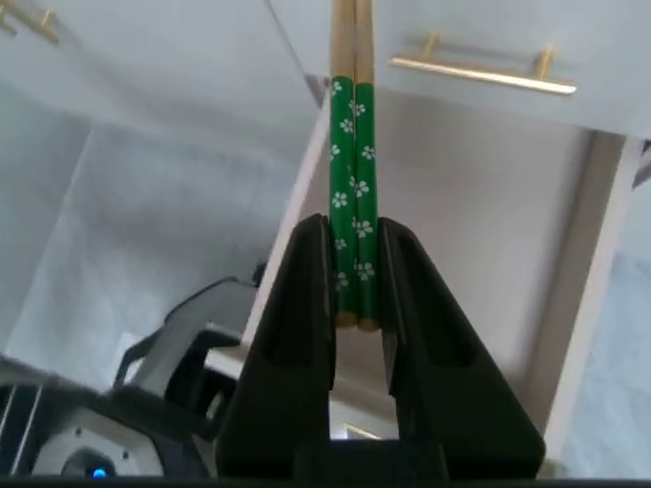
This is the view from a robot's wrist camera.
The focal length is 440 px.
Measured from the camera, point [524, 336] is 22.5 in away.
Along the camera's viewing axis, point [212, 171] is 43.0 in out.
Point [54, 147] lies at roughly 45.0 in from the camera.
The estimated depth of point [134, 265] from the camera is 45.7 in.
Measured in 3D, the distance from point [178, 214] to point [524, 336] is 33.9 in.
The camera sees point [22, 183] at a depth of 43.4 in.
